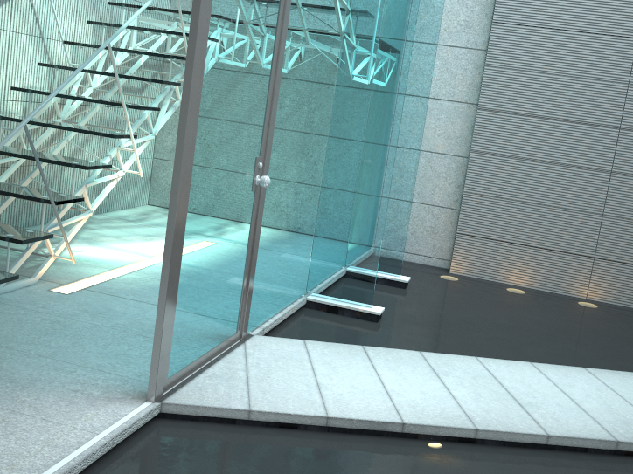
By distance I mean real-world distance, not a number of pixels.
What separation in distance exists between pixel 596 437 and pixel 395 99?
1.99 m

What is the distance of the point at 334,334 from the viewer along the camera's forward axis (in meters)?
3.85

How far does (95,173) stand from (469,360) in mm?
2148

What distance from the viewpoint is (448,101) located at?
5826mm

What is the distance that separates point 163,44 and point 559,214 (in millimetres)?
3421

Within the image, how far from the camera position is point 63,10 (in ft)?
16.3

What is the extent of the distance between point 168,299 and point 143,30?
2921 mm

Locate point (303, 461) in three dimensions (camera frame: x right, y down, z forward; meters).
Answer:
(-0.04, 0.71, 2.46)

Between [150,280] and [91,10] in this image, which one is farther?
[91,10]

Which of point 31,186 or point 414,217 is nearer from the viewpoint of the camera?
point 31,186

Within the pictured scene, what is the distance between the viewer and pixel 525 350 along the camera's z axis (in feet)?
13.3

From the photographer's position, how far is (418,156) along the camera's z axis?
4992mm

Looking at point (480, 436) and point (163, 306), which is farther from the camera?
point (480, 436)

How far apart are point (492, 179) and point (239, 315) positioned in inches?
115

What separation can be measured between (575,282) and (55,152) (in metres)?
3.64

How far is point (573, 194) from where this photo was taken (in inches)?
217

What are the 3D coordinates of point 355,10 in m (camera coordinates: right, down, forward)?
(0.20, -1.20, 4.04)

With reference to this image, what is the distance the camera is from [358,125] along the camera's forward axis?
162 inches

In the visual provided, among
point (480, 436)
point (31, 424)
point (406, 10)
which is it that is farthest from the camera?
point (406, 10)

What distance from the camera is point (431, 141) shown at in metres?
5.90

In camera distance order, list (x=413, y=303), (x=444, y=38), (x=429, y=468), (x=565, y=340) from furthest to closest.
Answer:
(x=444, y=38), (x=413, y=303), (x=565, y=340), (x=429, y=468)

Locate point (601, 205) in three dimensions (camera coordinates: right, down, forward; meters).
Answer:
(2.02, -0.22, 5.45)

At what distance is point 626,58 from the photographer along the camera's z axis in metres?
5.29
